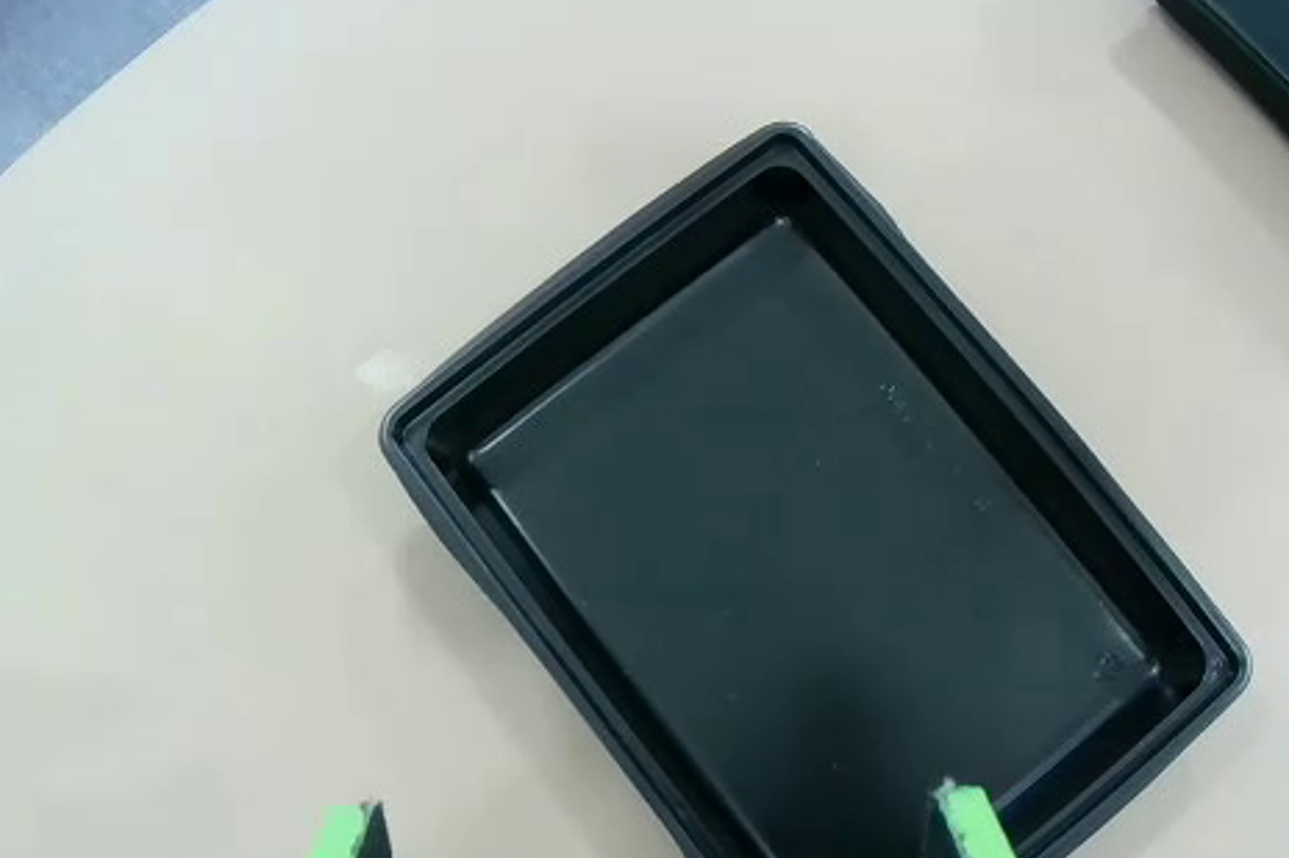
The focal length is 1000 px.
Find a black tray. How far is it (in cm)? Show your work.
Position in the image: (829, 576)
Edge pixels: (598, 730), (1031, 392)
Span in the image = √((1031 − 598)² + (730 − 392)²) = 549 px
True span ≈ 13.4 cm
Depth = focal length × true span ÷ span in the image = 1000 × 13.4 ÷ 549 = 24.4 cm
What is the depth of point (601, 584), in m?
0.267
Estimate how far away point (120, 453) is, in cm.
29.6
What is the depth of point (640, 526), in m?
0.269
